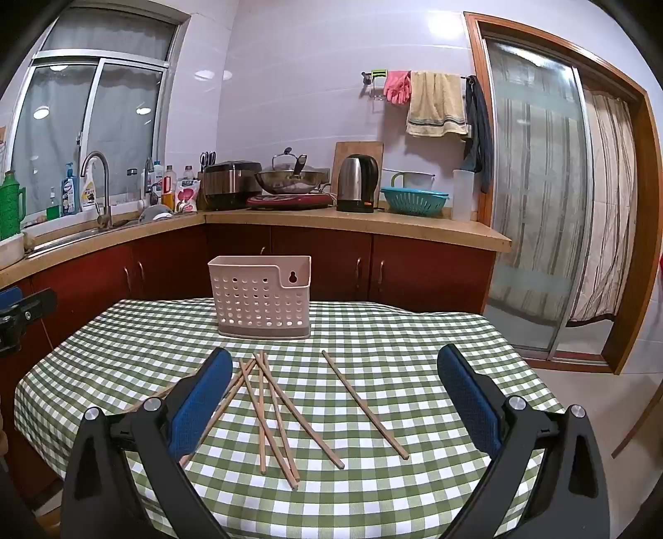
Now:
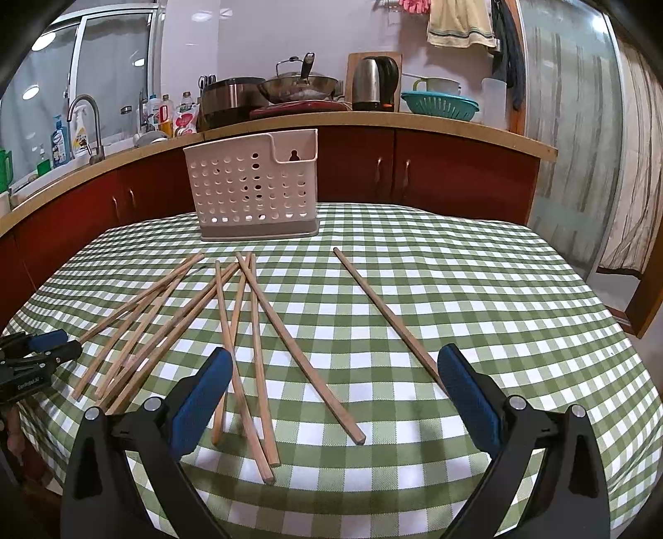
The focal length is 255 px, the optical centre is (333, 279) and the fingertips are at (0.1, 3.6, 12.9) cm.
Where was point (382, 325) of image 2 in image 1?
[354, 406]
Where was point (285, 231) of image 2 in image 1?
[286, 334]
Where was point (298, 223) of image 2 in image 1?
[296, 329]
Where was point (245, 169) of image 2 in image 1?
[258, 289]
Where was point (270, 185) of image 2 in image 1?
[276, 302]
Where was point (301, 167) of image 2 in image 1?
[300, 290]
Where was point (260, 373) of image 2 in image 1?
[283, 433]
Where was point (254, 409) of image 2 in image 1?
[283, 453]
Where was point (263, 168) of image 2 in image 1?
[272, 290]
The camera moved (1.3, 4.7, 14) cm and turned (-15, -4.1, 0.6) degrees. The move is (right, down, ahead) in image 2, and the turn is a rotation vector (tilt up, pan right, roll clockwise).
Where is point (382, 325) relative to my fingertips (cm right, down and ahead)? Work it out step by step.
Match in image 1: (354, 406)
Lens distortion: too large to triangulate
Estimated depth ~ 20.8 cm
Right of the camera = (x - centre x) * depth / focal length = (382 - 333) * 20.8 / 255 = 4.0 cm
Down from the camera = (y - centre y) * depth / focal length = (325 - 279) * 20.8 / 255 = 3.8 cm
Offset = (right, down, depth) - fingertips = (4.0, 3.8, 20.8) - (0.1, 3.6, 12.9) = (3.9, 0.2, 7.9) cm
Between the fingers? no
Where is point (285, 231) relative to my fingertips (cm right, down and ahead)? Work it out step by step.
Match in image 1: (286, 334)
Lens distortion: too large to triangulate
Estimated depth ~ 34.8 cm
Right of the camera ~ -6.8 cm
Down from the camera ~ -6.7 cm
Offset = (right, down, depth) - fingertips = (-6.8, -6.7, 34.8) - (0.1, 3.6, 12.9) = (-6.9, -10.3, 21.9) cm
Between the fingers? no
